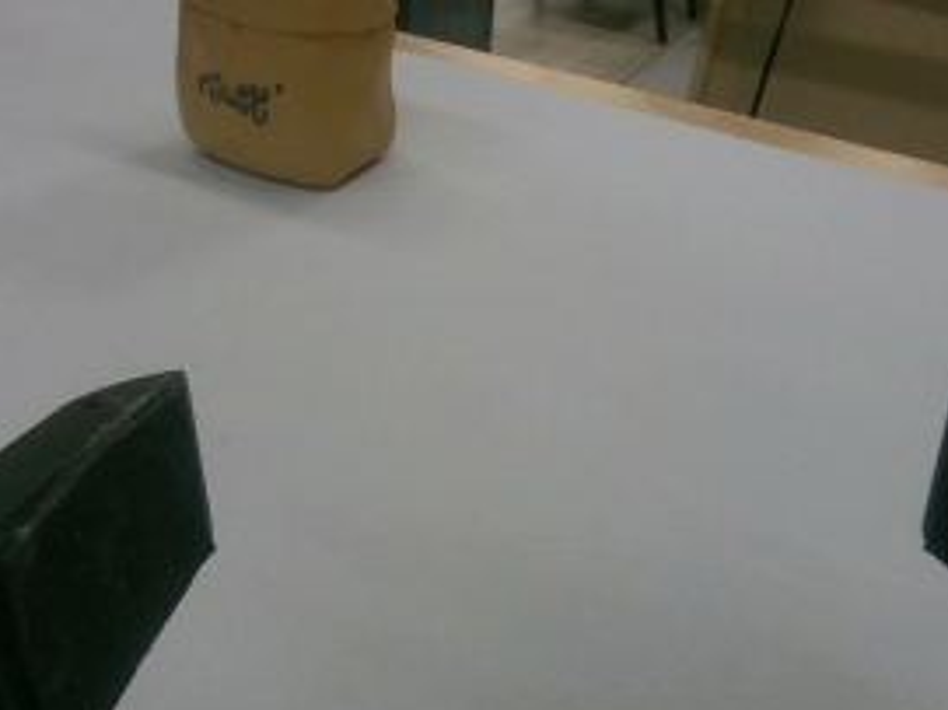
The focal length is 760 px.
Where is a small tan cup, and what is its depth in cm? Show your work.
Pixel: (285, 61)
Opposite edges: (180, 94), (390, 94)
Apparent size = 390 - 180 = 210 px
Real size ≈ 8.0 cm
Distance from the camera = focal length × real size / apparent size = 760 × 8.0 / 210 = 29.0 cm
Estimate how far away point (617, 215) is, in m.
0.31
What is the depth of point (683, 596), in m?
0.17
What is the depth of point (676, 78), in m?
2.84
